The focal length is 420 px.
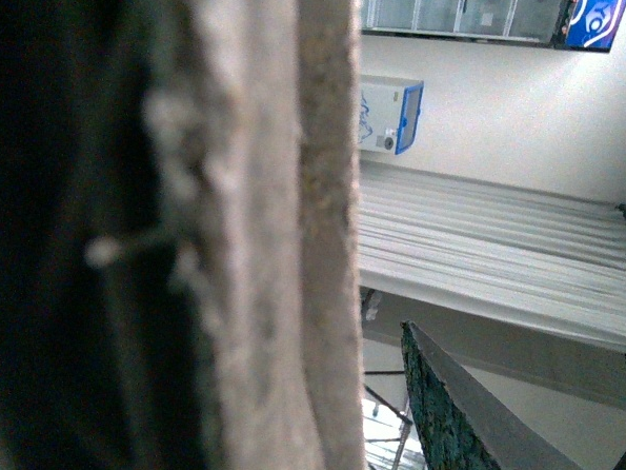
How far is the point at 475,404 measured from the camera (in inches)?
2.83

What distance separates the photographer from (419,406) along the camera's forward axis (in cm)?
8.7

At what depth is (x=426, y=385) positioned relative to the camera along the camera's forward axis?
83mm

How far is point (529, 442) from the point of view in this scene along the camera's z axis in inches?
2.55

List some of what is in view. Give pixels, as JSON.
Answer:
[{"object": "blurred brownish bar", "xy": [264, 249]}]

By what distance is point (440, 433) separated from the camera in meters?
0.08

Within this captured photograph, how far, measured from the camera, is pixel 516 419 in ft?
0.23

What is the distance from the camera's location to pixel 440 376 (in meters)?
0.08
